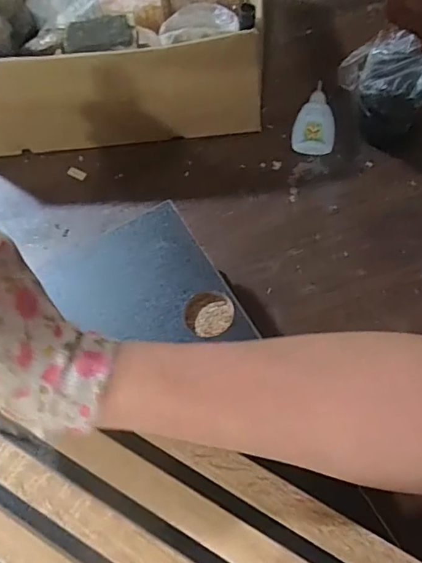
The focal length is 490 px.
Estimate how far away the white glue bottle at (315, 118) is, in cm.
51.4
